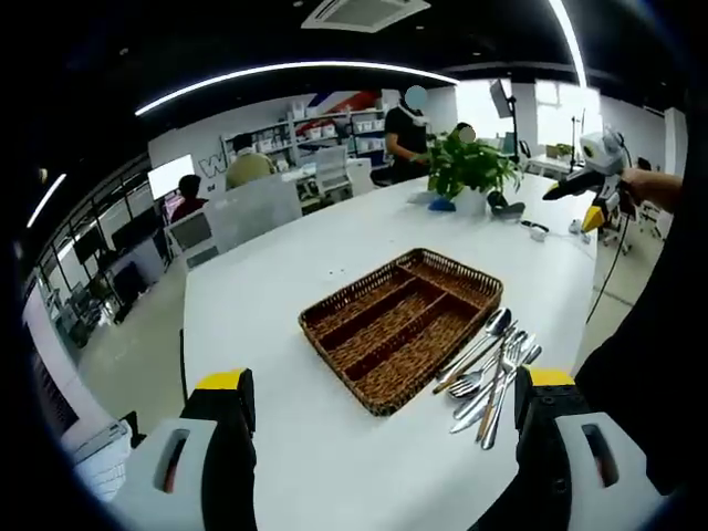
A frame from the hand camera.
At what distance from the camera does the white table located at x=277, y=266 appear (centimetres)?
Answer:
~71.7cm
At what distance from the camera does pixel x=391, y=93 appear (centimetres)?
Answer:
~456.3cm
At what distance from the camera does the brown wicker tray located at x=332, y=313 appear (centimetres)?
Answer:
~48.5cm
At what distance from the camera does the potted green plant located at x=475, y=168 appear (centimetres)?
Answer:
~68.8cm
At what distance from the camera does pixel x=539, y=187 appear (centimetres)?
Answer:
~116.2cm
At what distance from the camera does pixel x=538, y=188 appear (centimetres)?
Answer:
~114.1cm
